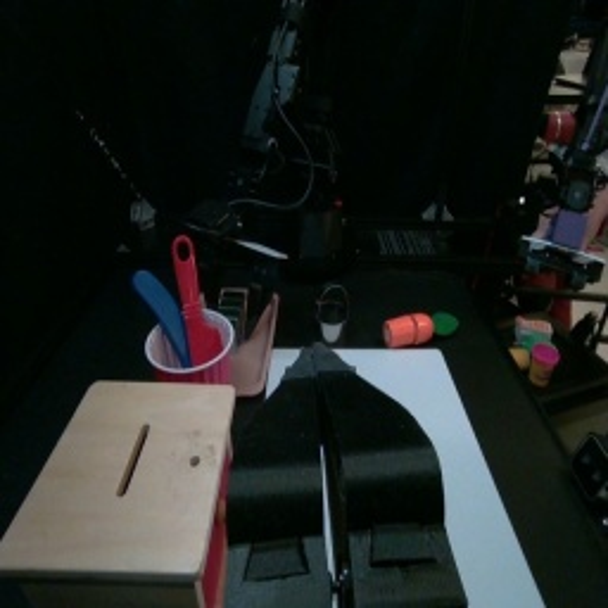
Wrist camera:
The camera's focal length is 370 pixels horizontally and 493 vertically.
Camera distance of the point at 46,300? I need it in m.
Looks like 0.570 m.
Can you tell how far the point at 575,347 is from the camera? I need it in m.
About 0.820 m.
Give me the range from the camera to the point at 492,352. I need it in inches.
About 21.8 in from the camera.
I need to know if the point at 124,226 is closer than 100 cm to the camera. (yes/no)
Yes.
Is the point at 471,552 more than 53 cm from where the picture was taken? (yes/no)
No.
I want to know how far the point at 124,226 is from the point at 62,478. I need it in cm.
Somewhere around 61.3 cm.
